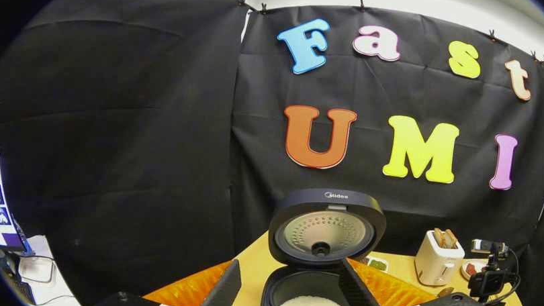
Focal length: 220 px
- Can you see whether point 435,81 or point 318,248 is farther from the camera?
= point 435,81
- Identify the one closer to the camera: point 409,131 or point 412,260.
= point 412,260
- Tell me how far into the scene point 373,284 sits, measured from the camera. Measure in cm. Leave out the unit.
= 9.0
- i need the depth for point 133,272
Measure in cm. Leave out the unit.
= 60.5
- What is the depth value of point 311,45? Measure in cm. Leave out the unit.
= 93.4
